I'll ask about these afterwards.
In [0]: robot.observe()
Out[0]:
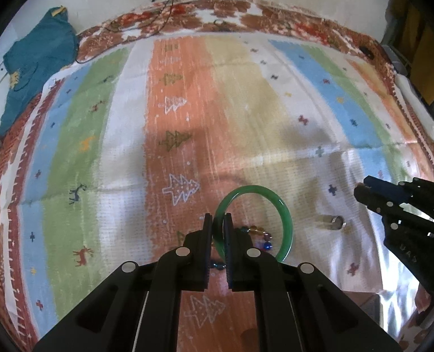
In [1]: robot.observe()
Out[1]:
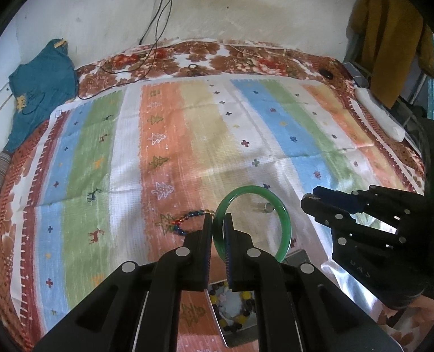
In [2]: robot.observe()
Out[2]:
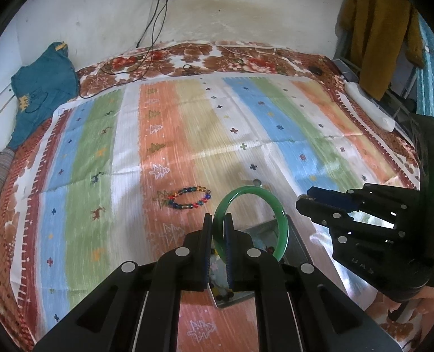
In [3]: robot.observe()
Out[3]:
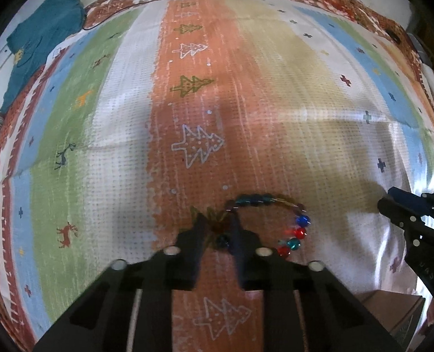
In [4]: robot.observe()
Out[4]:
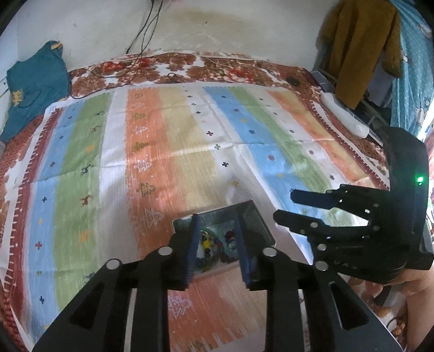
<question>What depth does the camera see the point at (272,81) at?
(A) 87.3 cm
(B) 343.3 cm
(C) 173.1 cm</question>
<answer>A</answer>
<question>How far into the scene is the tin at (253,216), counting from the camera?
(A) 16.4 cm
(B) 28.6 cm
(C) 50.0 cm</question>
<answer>B</answer>
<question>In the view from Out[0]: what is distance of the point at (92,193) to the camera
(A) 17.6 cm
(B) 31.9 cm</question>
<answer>A</answer>
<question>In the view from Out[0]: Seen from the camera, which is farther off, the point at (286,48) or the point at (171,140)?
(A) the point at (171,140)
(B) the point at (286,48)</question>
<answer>B</answer>
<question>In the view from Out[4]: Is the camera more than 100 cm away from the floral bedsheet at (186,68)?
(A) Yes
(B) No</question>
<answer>B</answer>
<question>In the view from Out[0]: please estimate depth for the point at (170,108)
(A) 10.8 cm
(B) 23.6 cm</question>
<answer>B</answer>
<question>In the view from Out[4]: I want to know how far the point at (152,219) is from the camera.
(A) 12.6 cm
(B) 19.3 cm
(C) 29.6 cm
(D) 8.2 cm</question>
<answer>C</answer>
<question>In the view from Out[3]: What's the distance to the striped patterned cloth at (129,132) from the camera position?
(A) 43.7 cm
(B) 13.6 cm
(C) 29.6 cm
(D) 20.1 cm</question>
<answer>B</answer>
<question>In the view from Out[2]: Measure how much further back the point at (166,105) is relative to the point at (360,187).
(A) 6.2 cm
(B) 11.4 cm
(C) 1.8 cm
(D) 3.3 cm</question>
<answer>B</answer>
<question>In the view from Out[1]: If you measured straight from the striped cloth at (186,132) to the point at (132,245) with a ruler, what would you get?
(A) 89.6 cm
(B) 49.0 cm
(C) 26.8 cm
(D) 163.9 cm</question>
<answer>C</answer>
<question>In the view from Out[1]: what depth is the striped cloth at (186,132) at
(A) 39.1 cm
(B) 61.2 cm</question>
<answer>A</answer>
